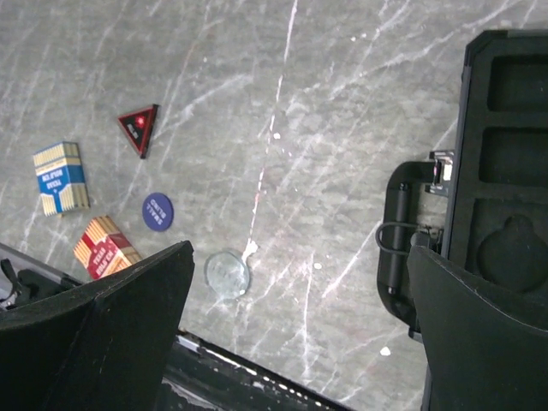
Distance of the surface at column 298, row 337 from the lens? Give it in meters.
0.400 m.
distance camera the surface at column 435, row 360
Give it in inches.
4.3 in.
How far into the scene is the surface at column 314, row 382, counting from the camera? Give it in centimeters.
39.4 cm.
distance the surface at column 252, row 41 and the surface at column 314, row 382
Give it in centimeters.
37.1 cm.
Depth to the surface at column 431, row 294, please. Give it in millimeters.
114 mm.
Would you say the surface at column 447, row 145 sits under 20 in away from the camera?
Yep.
